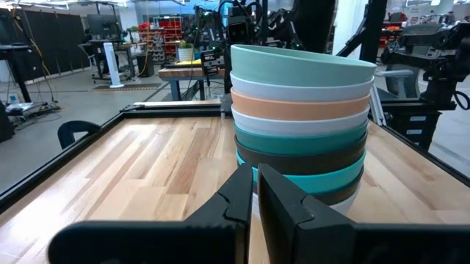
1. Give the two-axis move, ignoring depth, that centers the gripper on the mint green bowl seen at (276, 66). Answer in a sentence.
Move 2.3 centimetres right and 4.1 centimetres up to align with the mint green bowl seen at (276, 66).
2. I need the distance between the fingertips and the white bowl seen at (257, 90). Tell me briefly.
Close to 12.3 centimetres.
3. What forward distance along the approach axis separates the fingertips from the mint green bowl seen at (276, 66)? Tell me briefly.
11.1 centimetres more.
